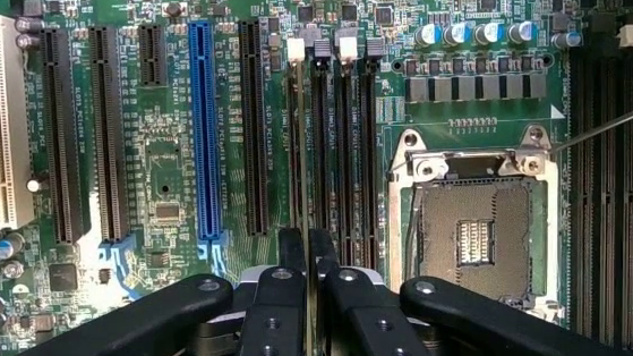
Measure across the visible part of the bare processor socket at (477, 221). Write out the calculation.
Real size ≈ 7.7 cm
Edges: (388, 221), (556, 221)
Size in pixels = 556 - 388 = 168 px
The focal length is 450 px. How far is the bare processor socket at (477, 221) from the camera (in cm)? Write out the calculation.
Distance = focal length × real size / size in pixels = 450 × 7.7 / 168 = 20.6 cm
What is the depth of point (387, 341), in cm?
8.0
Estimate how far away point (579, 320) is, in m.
0.200
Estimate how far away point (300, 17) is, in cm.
19.1
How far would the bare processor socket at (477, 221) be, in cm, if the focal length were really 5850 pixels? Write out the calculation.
Distance = focal length × real size / size in pixels = 5850 × 7.7 / 168 = 268.1 cm
